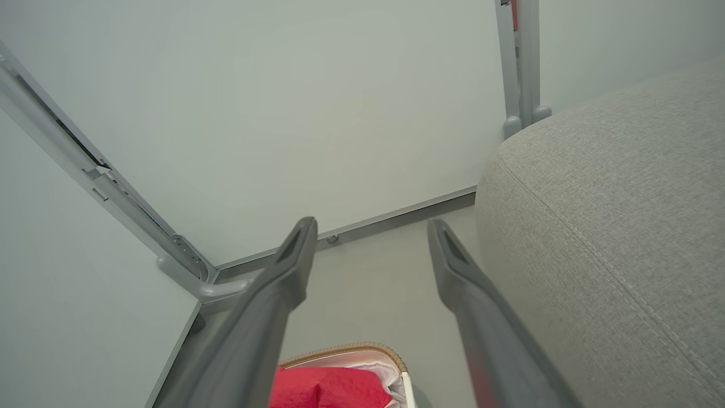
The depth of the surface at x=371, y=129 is 65.2 centimetres.
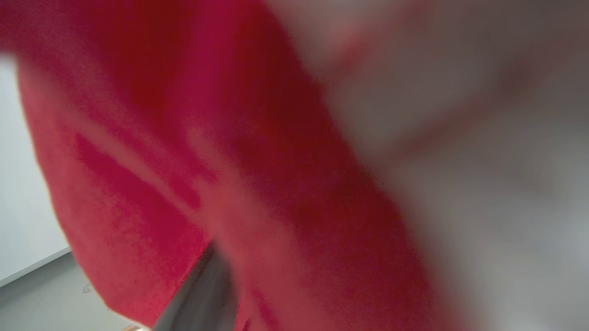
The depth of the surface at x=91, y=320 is 47.3 centimetres.
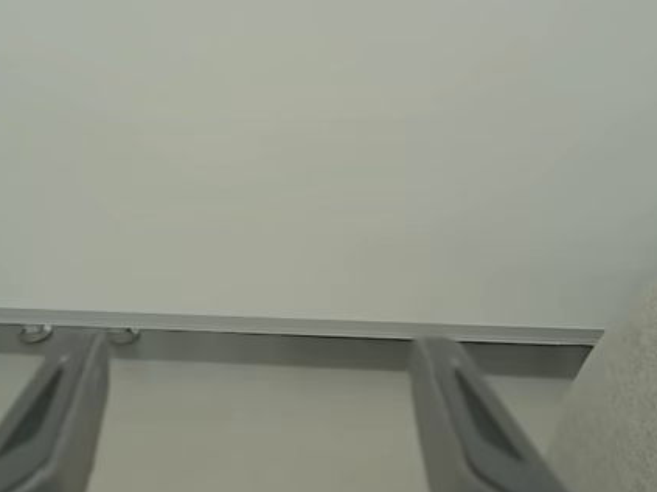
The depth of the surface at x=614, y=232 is 69.7 centimetres.
